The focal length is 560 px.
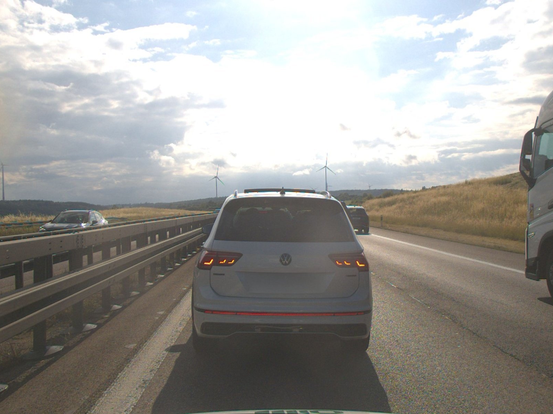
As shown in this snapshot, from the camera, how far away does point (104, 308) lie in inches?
341

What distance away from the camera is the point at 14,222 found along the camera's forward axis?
36.9 meters

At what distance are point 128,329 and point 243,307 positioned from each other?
229cm

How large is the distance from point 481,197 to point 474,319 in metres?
51.4

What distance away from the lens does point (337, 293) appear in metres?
5.00

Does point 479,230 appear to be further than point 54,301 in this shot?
Yes

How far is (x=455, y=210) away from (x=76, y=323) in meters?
49.6

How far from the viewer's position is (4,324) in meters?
4.38

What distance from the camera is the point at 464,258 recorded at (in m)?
17.2

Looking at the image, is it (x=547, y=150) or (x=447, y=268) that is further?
(x=447, y=268)

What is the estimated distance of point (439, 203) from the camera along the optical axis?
196ft

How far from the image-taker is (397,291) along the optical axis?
33.5 ft

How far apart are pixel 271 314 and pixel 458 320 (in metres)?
3.67

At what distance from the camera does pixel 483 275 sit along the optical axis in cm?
1272

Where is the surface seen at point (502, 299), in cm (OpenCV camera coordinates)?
(377, 147, 936)

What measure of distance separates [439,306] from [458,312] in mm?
579

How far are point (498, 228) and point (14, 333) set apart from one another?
97.9ft

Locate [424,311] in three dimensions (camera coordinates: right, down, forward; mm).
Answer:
(2157, 1450, 8151)

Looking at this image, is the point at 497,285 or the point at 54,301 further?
the point at 497,285

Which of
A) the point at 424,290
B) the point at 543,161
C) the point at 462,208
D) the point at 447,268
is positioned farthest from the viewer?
the point at 462,208

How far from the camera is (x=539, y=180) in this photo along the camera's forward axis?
9656 mm

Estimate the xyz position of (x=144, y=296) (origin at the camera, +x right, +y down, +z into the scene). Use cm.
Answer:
(-230, 150, 970)

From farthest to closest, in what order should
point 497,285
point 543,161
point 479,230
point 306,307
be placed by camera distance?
point 479,230
point 497,285
point 543,161
point 306,307
